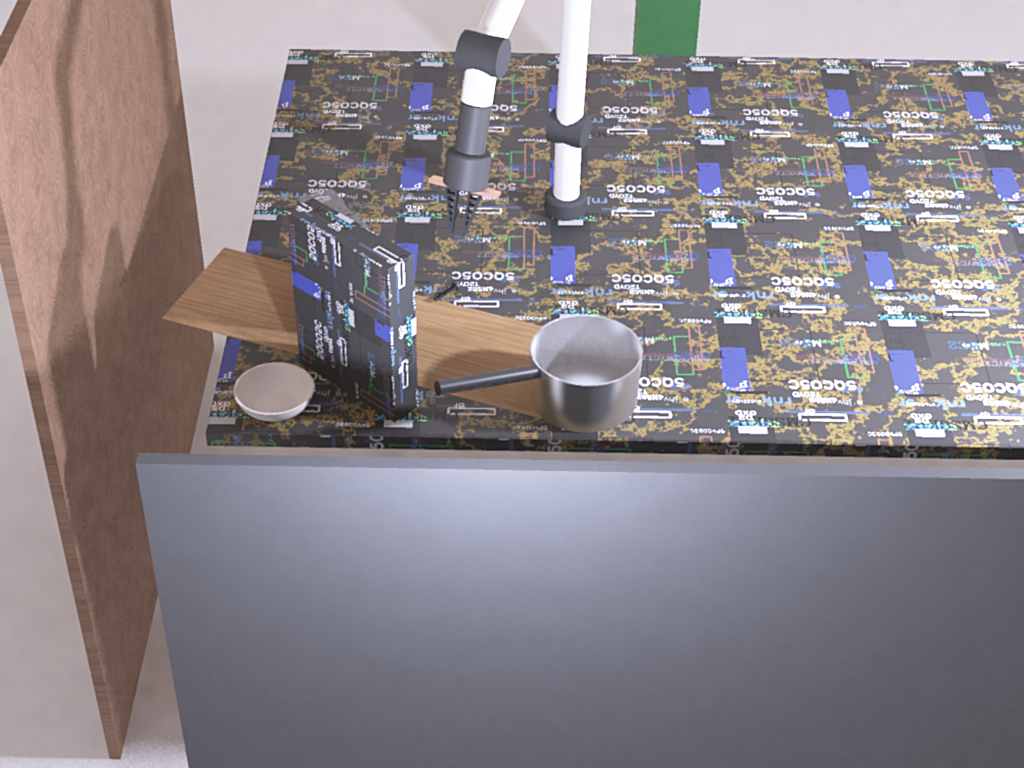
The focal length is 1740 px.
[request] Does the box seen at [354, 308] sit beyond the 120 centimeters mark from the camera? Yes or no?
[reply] yes
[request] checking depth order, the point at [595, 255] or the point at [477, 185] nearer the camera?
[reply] point at [477, 185]
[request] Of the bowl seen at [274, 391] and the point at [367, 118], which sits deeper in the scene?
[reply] point at [367, 118]
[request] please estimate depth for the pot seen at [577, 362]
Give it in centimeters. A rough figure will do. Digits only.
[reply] 275
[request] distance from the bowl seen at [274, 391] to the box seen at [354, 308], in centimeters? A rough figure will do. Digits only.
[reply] 22
